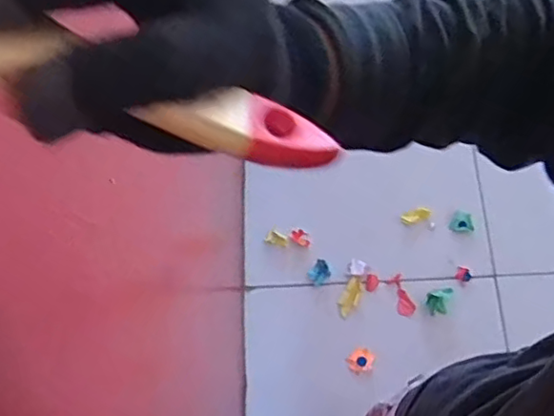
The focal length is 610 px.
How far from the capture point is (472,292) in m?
1.396

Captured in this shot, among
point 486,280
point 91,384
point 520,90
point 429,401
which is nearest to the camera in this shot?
point 520,90

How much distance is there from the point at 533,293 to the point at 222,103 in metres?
1.352

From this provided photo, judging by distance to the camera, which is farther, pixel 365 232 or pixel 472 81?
pixel 365 232

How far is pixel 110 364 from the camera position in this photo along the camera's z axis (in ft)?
4.268

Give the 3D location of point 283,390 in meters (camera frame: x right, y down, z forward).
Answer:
(0.015, 0.414, 1.383)

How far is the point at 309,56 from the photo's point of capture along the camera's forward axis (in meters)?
0.273

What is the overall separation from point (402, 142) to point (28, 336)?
1.100 metres

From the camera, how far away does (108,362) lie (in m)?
1.298

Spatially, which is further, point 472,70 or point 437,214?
point 437,214

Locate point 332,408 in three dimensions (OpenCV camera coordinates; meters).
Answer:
(0.124, 0.448, 1.361)

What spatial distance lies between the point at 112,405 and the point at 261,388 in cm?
32.6

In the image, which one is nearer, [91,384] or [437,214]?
[91,384]

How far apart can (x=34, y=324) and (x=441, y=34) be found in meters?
1.154

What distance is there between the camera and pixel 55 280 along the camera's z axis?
4.152ft

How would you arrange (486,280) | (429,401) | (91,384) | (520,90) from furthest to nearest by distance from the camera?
(486,280) → (91,384) → (429,401) → (520,90)

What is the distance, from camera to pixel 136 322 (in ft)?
4.390

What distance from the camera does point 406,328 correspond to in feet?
4.507

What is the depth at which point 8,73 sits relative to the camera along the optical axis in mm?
167

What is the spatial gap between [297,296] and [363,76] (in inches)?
45.74

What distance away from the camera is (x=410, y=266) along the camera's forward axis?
144.9 cm

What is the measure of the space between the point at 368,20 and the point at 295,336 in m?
1.166

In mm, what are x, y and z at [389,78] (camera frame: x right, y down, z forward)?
(55, -63, 299)
